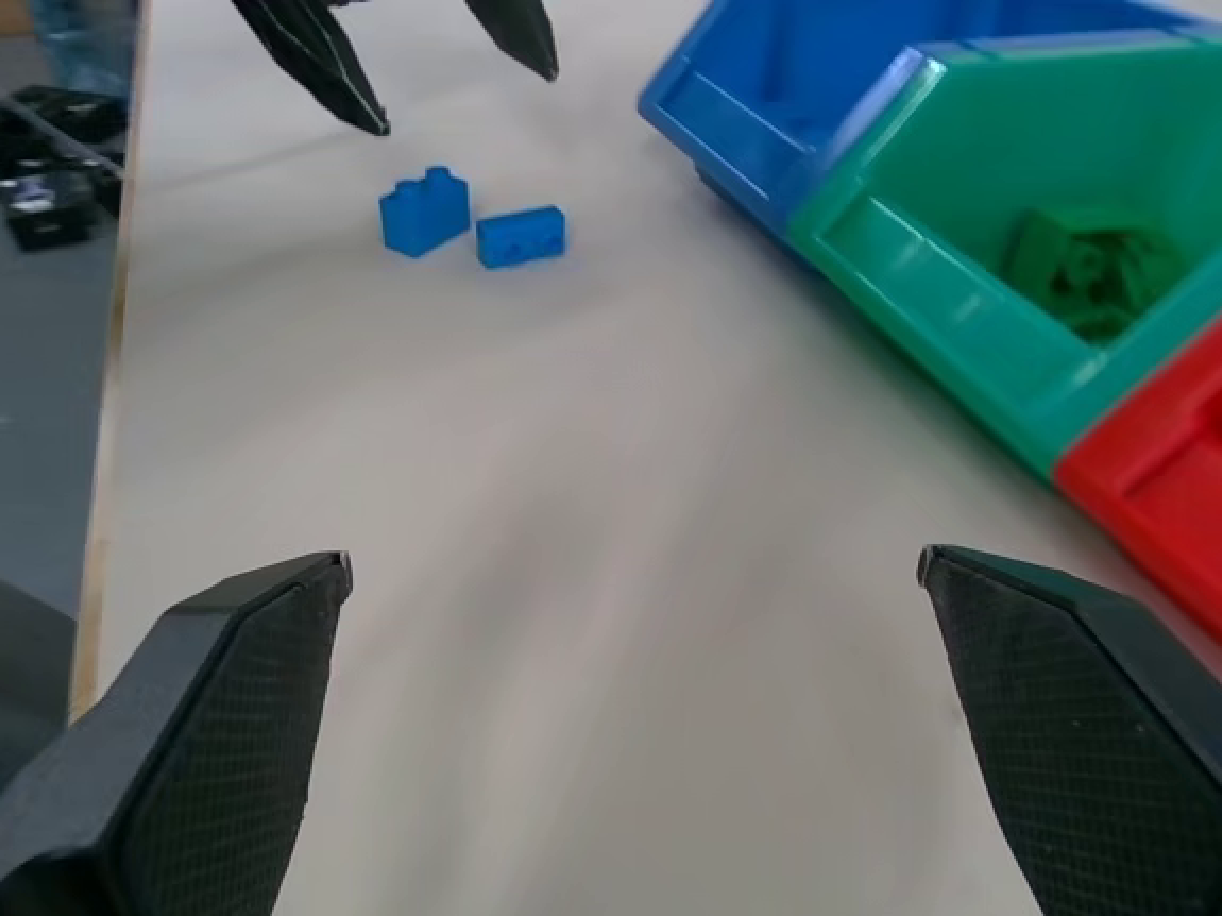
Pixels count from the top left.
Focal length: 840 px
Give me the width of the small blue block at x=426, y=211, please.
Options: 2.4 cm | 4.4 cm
2.4 cm
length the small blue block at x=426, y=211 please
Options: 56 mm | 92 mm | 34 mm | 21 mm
34 mm
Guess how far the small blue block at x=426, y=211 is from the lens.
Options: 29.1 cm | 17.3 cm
29.1 cm
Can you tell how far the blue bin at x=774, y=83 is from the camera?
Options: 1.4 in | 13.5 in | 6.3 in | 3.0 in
13.5 in
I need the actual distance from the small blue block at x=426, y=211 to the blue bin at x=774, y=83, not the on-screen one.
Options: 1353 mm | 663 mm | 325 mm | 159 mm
159 mm
